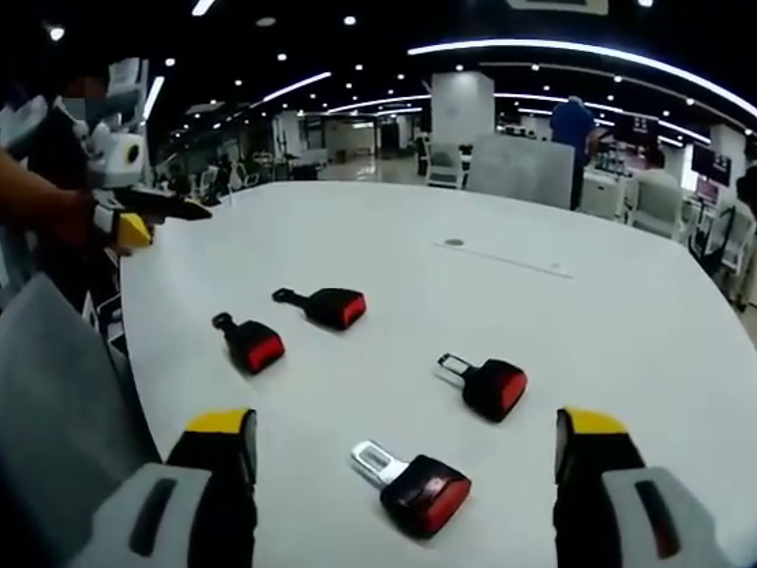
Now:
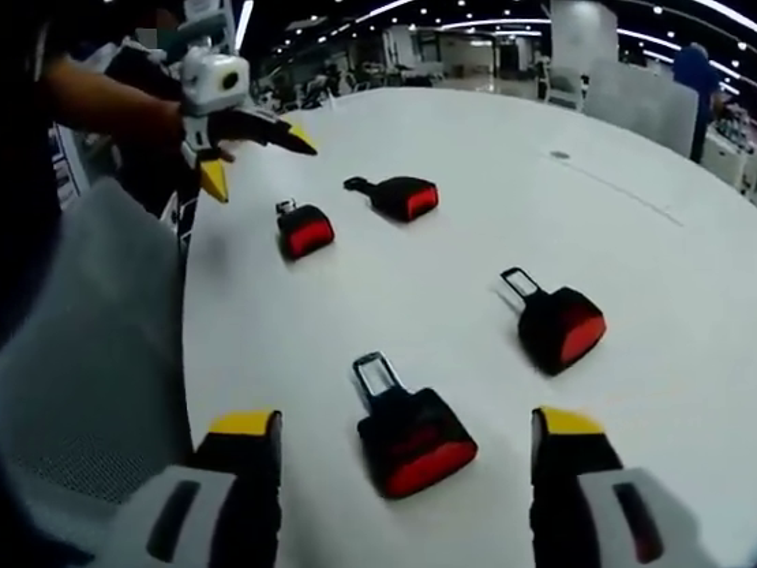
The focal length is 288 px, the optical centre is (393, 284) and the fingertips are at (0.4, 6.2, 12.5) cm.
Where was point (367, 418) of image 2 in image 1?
[384, 489]
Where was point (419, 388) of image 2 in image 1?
[413, 457]
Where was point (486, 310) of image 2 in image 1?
[432, 390]
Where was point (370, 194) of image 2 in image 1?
[303, 306]
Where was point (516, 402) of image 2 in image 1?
[480, 448]
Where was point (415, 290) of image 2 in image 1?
[372, 387]
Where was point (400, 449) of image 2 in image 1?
[419, 500]
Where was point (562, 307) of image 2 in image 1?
[492, 374]
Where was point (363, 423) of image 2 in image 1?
[384, 493]
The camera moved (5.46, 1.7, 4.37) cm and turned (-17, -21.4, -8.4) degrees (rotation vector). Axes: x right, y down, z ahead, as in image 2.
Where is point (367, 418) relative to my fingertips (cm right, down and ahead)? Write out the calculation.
Match in image 1: (384, 489)
Lens distortion: too large to triangulate
Depth by eye ~ 13.5 cm
Right of the camera ~ -1.3 cm
Down from the camera ~ 6.8 cm
From the fingertips = (right, down, depth) - fingertips = (-1.3, 6.8, 13.5) - (0.4, 6.2, 12.5) = (-1.7, 0.6, 1.0) cm
If I closed now, would that point be between the fingertips? maybe
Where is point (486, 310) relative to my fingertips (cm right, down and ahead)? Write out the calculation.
Match in image 1: (432, 390)
Lens distortion: small
Corrected for the turn = (432, 390) rotated by (17, 21.4, 8.4) degrees = (535, 319)
Disparity in x = 535 - 486 = 49 px
Pixels from centre = 535 - 393 = 142 px
Depth = (focal length * move right - pixels from centre * move ahead) / disparity = (288 * 5.46 - 142 * 4.37) / 49 = (1572.48 - 620.54) / 49 = 951.94 / 49 = 19.4 cm
Right of the camera ~ 6.5 cm
Down from the camera ~ 1.8 cm
From the fingertips = (right, down, depth) - fingertips = (6.5, 1.8, 19.4) - (0.4, 6.2, 12.5) = (6.1, -4.4, 6.9) cm
If I closed now, would that point be between the fingertips? no
